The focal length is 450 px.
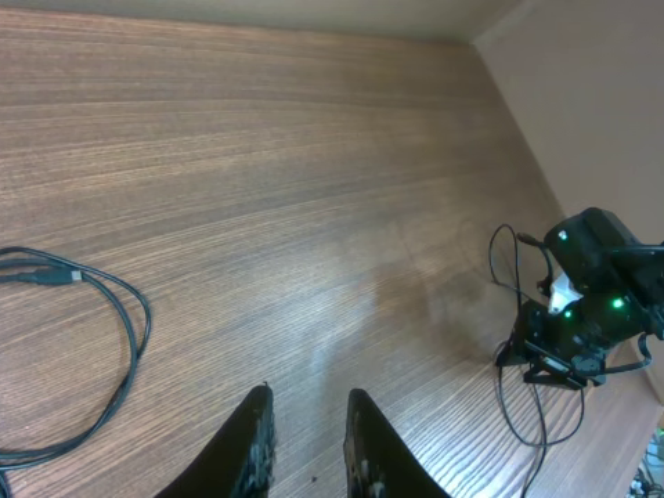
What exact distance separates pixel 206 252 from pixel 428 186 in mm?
360

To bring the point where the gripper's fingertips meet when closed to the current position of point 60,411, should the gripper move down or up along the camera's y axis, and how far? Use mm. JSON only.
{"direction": "down", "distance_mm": 78}

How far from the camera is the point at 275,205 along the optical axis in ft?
1.545

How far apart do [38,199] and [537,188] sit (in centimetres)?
80.8

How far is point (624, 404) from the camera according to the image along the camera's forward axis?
0.770m

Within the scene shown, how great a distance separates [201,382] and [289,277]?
5.34 inches

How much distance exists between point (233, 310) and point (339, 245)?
0.154m

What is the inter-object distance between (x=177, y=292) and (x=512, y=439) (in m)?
0.453

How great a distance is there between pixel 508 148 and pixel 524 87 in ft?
0.473

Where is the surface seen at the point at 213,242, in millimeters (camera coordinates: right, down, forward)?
(-110, -6, 412)

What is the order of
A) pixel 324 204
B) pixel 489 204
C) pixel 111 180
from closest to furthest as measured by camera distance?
pixel 111 180 < pixel 324 204 < pixel 489 204

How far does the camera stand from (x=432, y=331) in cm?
54.8

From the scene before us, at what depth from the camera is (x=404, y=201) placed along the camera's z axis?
0.602 metres

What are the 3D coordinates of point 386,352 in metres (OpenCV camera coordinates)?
(0.059, 0.113, 0.493)

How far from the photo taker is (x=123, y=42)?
42.8 cm

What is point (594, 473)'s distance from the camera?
64.8 centimetres

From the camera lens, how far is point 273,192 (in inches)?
18.72

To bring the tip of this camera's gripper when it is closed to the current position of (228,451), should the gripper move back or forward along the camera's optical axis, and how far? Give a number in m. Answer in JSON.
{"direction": "back", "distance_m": 0.031}

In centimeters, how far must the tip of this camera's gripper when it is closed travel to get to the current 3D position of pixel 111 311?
29.6

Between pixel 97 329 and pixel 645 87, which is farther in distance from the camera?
pixel 645 87

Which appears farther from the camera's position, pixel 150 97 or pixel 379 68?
pixel 379 68

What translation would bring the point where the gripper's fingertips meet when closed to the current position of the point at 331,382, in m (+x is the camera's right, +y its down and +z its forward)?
(0.004, 0.096, 0.342)

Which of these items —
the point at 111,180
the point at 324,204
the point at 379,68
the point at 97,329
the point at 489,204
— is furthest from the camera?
the point at 489,204

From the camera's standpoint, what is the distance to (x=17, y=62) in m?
0.361

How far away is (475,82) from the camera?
85.8 cm

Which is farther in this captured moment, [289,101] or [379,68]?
[379,68]

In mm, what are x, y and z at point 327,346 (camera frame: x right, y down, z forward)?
(-5, 97, 448)
